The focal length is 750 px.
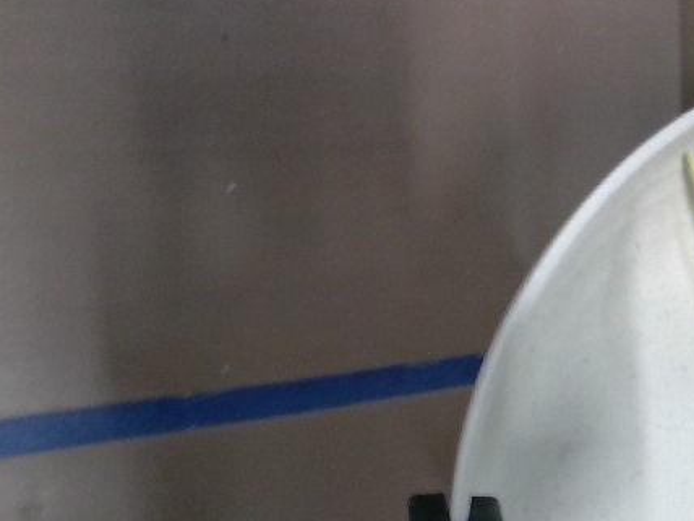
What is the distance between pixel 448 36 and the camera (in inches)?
9.67

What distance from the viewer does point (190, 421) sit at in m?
0.216

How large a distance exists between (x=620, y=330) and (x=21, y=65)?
0.169m

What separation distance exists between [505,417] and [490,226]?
0.093m

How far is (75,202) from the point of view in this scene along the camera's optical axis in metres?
0.208

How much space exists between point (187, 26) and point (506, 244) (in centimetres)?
12.0

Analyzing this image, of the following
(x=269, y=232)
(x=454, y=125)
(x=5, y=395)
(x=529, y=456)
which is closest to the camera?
(x=529, y=456)

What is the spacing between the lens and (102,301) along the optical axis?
21.0 cm

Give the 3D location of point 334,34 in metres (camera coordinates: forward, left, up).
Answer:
(0.233, 0.004, 0.068)

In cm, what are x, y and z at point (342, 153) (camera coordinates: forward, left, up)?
(23.3, 0.1, 3.3)

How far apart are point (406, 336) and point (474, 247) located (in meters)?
0.038

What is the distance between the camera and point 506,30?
0.253 m

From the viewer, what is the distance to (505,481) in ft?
0.559

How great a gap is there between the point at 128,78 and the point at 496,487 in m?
0.146

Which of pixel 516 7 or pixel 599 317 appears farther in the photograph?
pixel 516 7

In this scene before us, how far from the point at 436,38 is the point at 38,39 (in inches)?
4.63

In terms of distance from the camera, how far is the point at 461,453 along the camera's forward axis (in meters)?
0.163

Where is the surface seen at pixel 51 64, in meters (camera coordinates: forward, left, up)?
(0.207, 0.078, 0.052)

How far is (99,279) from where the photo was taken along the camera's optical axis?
0.210 m

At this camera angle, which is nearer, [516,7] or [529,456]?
[529,456]

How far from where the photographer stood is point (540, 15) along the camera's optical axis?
0.257 m

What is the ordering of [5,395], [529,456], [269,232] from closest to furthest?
[529,456]
[5,395]
[269,232]

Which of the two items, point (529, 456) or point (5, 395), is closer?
point (529, 456)
